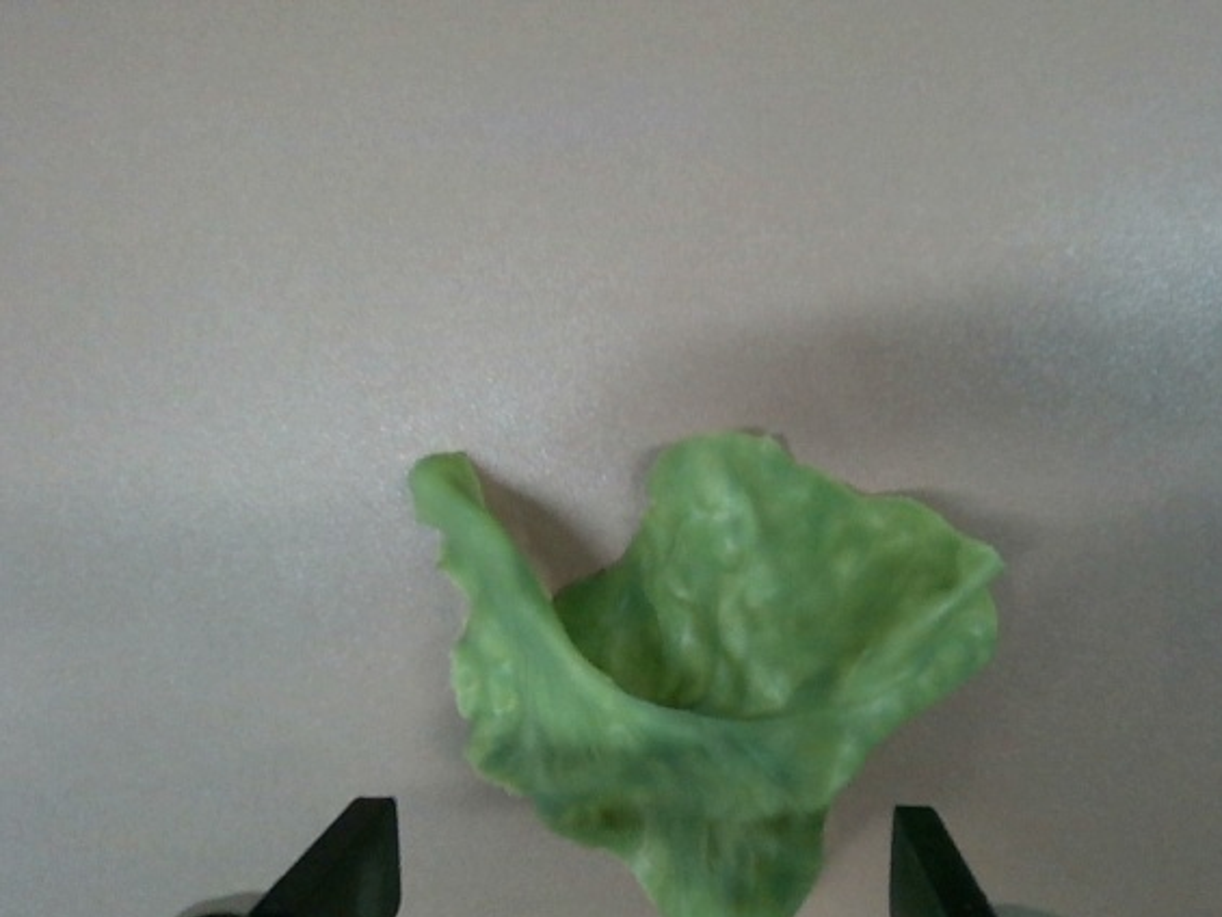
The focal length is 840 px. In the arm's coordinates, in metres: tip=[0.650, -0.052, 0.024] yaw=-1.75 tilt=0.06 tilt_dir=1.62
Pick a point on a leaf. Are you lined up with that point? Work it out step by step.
Leaf: pixel (714, 714)
Where the gripper would land: (650, 830)
Offset right in the image ≈ 0.014 m
Offset up in the image ≈ 0.025 m
Image right, in the arm's axes = (cos(yaw), sin(yaw)) = (cos(-1.75), sin(-1.75)) = (-0.178, -0.984)
Image up, in the arm's axes = (-sin(yaw), cos(yaw)) = (0.984, -0.178)
Move = offset right × image right + offset up × image up = 0.014 × (-0.178, -0.984) + 0.025 × (0.984, -0.178) = (0.022, -0.018) m
New position = tip + move = (0.650, -0.052) + (0.022, -0.018) = (0.672, -0.070) m
Length of the move = √(0.022² + (-0.018)²) = 0.028 m
Lined up (within 0.02 m)? 0.028 ≥ 0.02, so no
